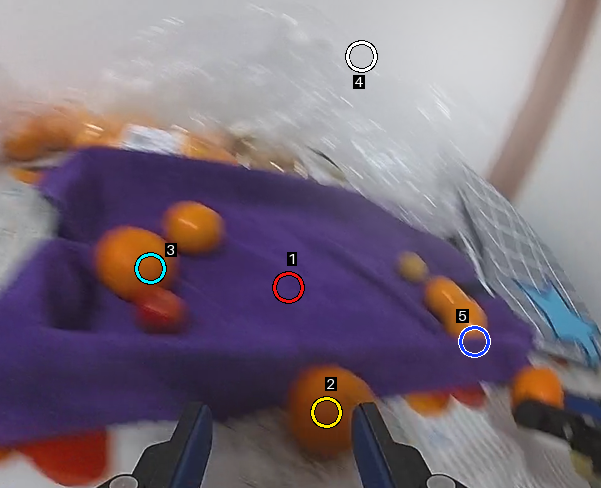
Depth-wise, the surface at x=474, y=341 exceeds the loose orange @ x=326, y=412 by 8cm.
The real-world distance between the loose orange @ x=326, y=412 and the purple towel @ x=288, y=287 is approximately 12cm.
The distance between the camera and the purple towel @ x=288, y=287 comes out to 25cm.
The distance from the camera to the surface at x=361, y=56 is 50cm.
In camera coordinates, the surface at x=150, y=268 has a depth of 18cm.
